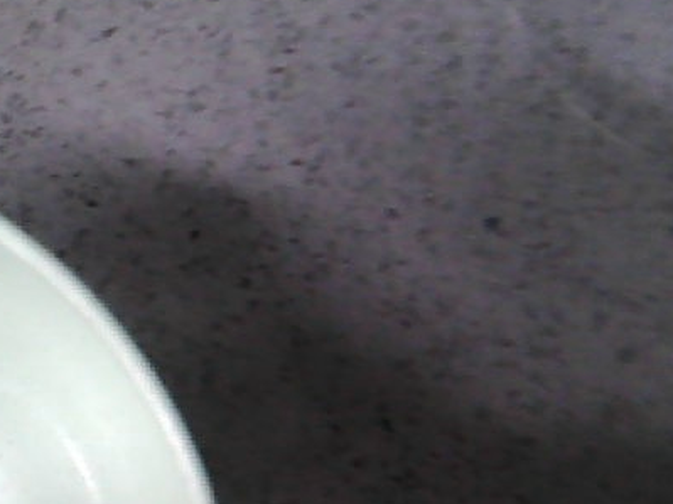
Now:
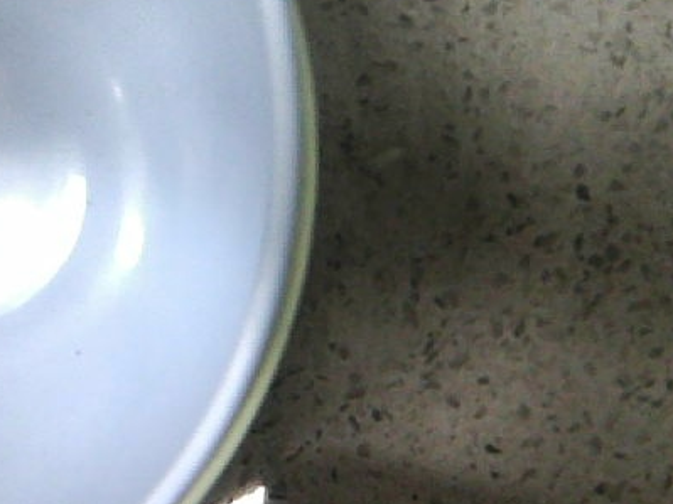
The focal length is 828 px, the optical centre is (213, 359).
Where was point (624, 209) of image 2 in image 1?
[412, 441]
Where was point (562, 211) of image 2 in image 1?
[367, 441]
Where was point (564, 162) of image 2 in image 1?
[367, 402]
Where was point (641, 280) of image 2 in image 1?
[426, 496]
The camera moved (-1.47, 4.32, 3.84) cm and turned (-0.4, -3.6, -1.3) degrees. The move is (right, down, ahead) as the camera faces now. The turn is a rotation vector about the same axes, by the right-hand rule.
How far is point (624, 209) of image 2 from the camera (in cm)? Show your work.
Same point in image 1: (412, 441)
Lens distortion: small
Without the rotation = (412, 441) rotated by (0.4, 3.6, 1.3) degrees = (466, 442)
Shift in y = 442 − 209 = 233 px
Pixels from centre = 442 − 359 = 83 px
Depth = (focal length × move down − pixels from centre × move ahead) ÷ shift = (828 × 4.32 − 83 × 3.84) ÷ 233 = (3576.96 − 318.72) ÷ 233 = 3258.24 ÷ 233 = 14.0 cm
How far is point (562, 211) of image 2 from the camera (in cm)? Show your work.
Same point in image 1: (367, 441)
Lens distortion: small
Without the rotation = (367, 441) rotated by (0.4, 3.6, 1.3) degrees = (420, 440)
Shift in y = 440 − 211 = 229 px
Pixels from centre = 440 − 359 = 81 px
Depth = (focal length × move down − pixels from centre × move ahead) ÷ shift = (828 × 4.32 − 81 × 3.84) ÷ 229 = (3576.96 − 311.04) ÷ 229 = 3265.92 ÷ 229 = 14.3 cm
